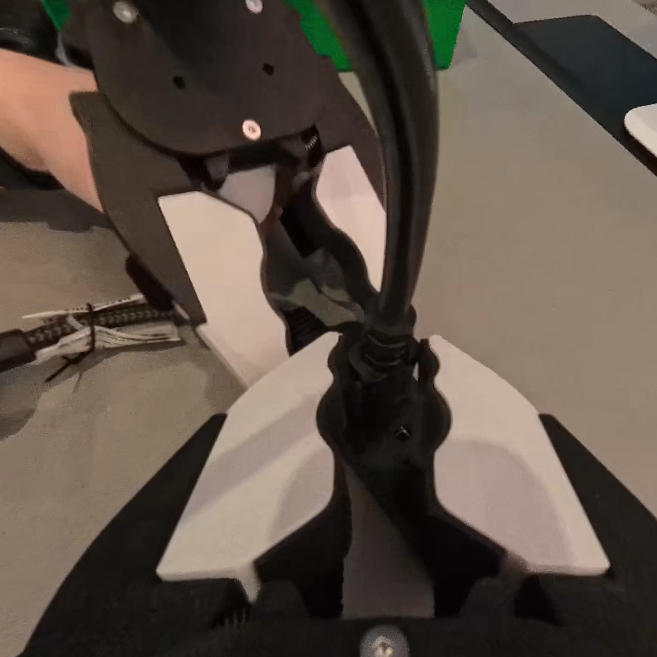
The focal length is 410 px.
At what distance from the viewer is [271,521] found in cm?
7.0

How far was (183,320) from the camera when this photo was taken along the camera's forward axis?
8.60 inches

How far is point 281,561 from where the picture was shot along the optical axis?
64 mm

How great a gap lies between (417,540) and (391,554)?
1.1 centimetres

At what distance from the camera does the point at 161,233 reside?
0.460 feet

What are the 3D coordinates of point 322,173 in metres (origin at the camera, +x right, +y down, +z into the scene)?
(0.000, -0.057, 0.162)

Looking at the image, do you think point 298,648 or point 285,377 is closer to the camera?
point 298,648

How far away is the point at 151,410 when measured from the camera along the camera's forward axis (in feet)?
0.629

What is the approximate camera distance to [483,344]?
19.7 centimetres

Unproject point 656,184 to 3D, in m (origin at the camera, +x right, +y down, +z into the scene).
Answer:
(0.224, -0.098, 0.259)

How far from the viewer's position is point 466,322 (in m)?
0.205

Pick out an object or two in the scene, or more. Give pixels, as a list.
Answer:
- power cord [410, 138]

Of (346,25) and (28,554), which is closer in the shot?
(346,25)

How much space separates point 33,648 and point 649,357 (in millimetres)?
237

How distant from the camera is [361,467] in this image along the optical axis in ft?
0.531

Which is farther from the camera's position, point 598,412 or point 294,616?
point 598,412

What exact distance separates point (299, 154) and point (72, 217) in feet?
0.573

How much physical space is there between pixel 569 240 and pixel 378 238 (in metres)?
0.142
